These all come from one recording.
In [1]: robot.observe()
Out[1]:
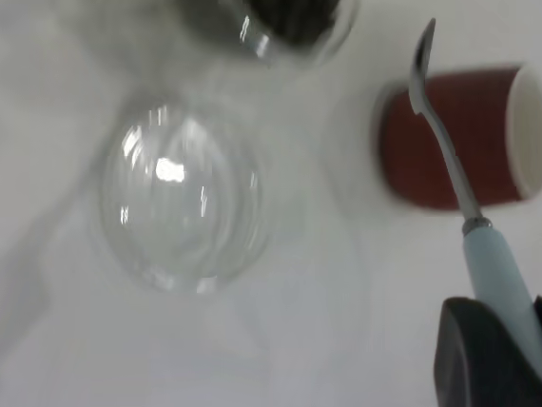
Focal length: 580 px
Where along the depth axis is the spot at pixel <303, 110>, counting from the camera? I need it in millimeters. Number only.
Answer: 344
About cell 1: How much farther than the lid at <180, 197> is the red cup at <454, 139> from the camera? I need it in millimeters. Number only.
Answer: 83
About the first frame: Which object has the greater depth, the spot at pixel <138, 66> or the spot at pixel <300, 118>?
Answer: spot at pixel <300, 118>
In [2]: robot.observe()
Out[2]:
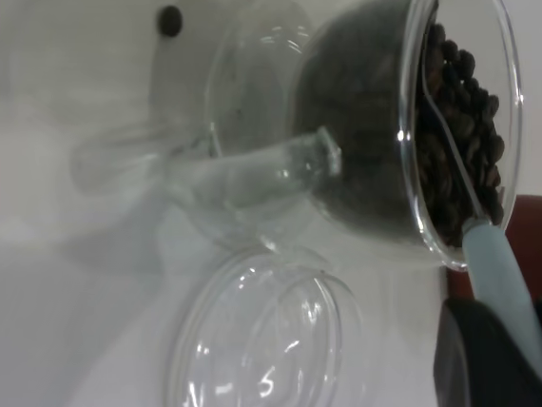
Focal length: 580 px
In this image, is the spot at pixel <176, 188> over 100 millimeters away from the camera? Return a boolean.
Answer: True
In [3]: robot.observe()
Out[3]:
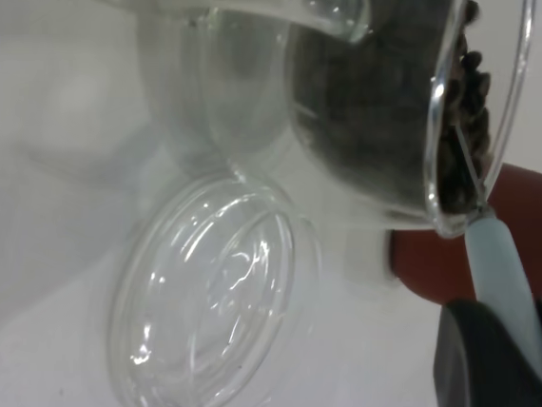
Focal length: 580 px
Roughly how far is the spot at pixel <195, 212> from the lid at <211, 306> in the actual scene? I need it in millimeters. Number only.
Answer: 40
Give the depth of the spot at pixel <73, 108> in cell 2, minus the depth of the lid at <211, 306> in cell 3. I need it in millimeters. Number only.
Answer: -51
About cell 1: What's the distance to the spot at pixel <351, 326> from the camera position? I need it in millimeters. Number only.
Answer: 372
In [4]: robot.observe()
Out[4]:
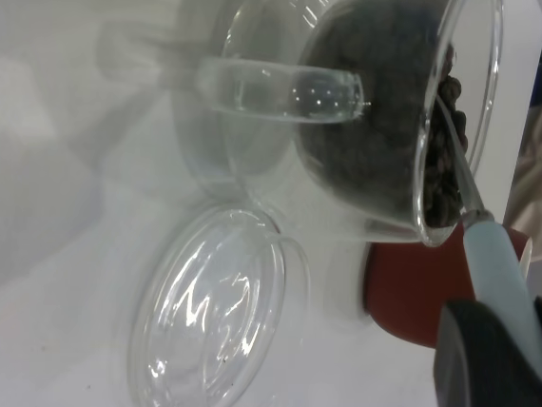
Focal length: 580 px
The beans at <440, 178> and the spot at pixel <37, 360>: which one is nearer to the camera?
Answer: spot at pixel <37, 360>
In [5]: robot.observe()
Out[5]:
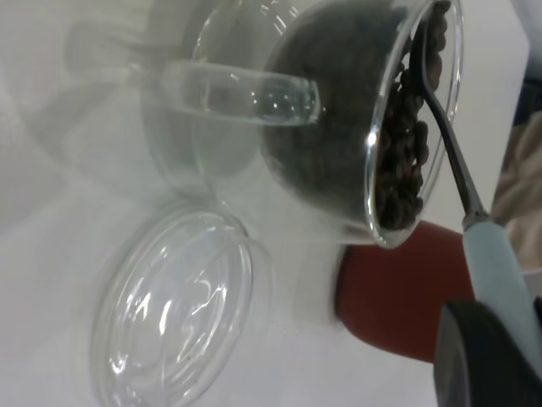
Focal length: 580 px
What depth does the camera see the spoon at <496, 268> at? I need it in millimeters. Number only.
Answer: 114
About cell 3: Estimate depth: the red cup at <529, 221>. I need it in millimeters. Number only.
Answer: 311
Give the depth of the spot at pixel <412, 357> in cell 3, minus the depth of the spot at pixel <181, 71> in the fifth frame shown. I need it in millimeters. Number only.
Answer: 249
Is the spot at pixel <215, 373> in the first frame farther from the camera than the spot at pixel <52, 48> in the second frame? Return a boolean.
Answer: True
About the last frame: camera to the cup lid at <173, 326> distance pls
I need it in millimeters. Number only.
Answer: 239
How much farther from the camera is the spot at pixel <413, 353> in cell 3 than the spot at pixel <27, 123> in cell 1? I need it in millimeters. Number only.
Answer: 228
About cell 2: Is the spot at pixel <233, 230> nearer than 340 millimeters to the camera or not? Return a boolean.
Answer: True
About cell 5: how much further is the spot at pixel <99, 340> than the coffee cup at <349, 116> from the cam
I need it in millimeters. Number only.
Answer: 34
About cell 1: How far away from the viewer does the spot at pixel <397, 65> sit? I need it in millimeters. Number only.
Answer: 419
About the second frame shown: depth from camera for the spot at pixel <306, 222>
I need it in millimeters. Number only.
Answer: 241
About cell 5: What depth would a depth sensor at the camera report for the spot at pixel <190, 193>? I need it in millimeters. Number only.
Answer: 228
